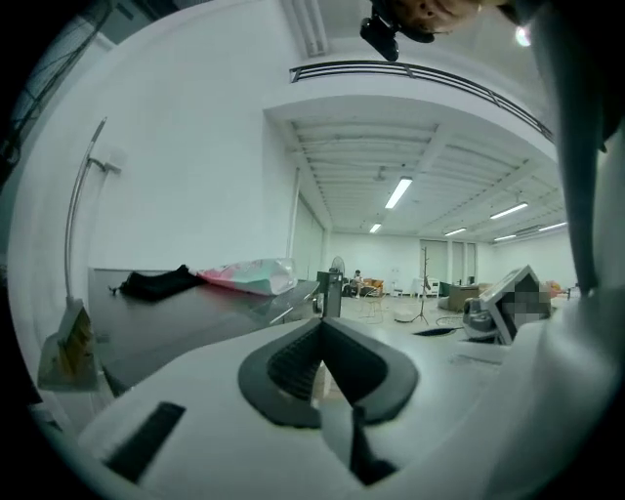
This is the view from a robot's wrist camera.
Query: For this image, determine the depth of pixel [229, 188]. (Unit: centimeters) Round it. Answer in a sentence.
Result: Looking through the camera, pixel [229, 188] is about 96 centimeters away.
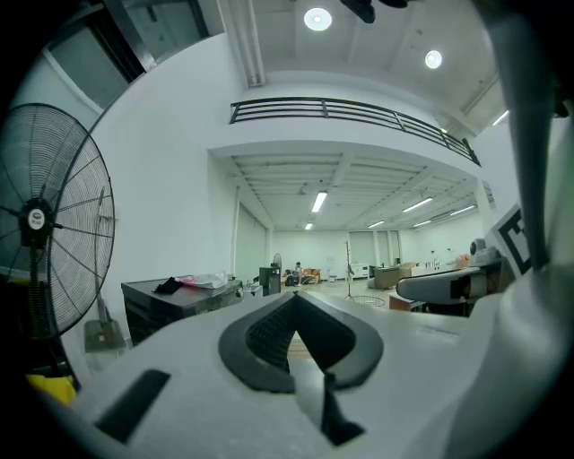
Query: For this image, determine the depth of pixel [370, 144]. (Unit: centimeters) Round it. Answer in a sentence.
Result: Looking through the camera, pixel [370, 144] is about 145 centimeters away.
